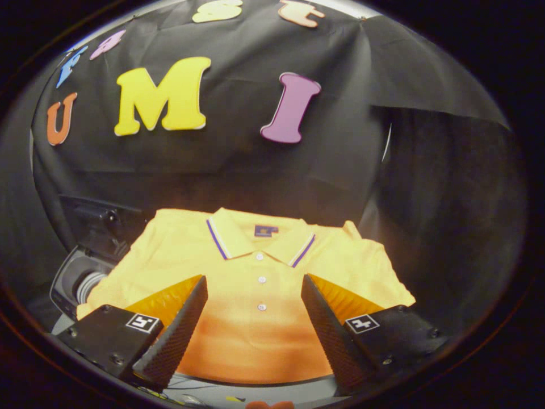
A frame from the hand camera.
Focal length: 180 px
The range offset of the spot at (x=394, y=220) beyond the spot at (x=227, y=275) is 293 millimetres.
Ranking the spot at (x=393, y=174) and the spot at (x=234, y=236) by depth, the farther comes out as the spot at (x=393, y=174).
Judging by eye, the spot at (x=328, y=179) is 614 millimetres from the camera.
The spot at (x=393, y=174) and the spot at (x=231, y=118) sit about 550 millimetres from each other.
In this photo, of the spot at (x=353, y=213) and the spot at (x=231, y=118), the more distant one is the spot at (x=353, y=213).
